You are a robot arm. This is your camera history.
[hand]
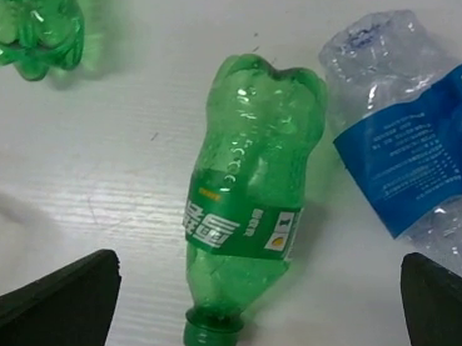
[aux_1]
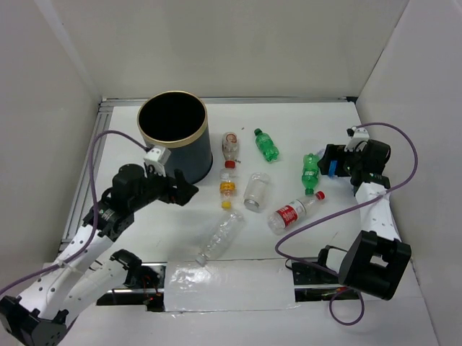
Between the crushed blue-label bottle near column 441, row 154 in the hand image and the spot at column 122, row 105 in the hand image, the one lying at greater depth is the spot at column 122, row 105 in the hand image.
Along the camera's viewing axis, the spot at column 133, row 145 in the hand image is 31.8 cm out.
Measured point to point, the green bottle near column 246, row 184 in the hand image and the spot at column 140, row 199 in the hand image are 10.0 cm apart.
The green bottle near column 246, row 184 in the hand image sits 23.3 cm from the camera.
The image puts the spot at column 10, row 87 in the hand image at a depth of 34.8 cm.
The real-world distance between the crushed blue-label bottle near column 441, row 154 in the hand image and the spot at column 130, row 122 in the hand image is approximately 18.9 cm.
